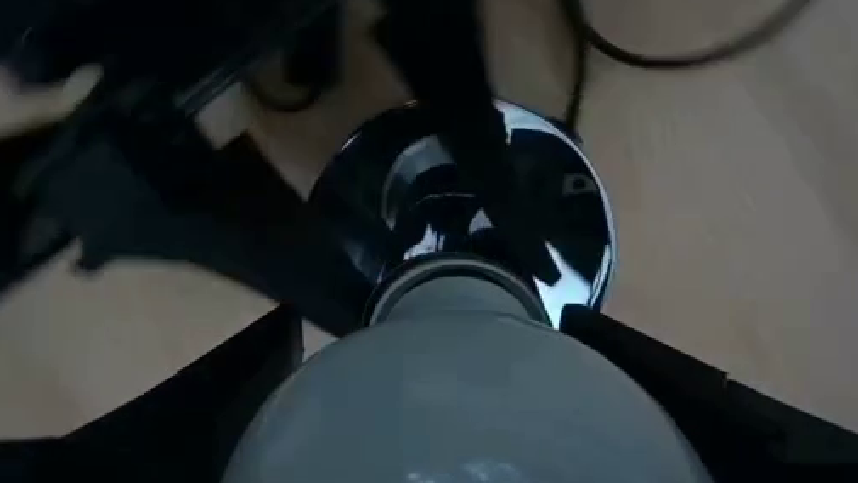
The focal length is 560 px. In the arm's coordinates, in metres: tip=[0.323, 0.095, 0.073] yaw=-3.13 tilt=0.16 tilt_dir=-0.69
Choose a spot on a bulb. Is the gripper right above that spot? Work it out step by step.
Bulb: at (486, 414)
Going straight down, the gripper lands at: (440, 216)
Error right in the picture: about 0.006 m
Error up in the picture: about 0.014 m (measured in the arm's xy plane; from this camera angle, the point appears below the landing spot)
Picture right, in the arm's axes = (cos(yaw), sin(yaw)) = (cos(-3.13), sin(-3.13)) = (-1.000, -0.012)
Picture up, in the arm's axes = (-sin(yaw), cos(yaw)) = (0.012, -1.000)
Move = error right * picture right + error up * picture up = 0.006 * (-1.000, -0.012) + 0.014 * (0.012, -1.000) = (-0.006, -0.014) m
Goal = tip + move = (0.323, 0.095) + (-0.006, -0.014) = (0.317, 0.081) m
Length of the move = sqrt((-0.006)^2 + (-0.014)^2) = 0.015 m
Lined up (within 0.02 m)? 0.015 < 0.02, so yes
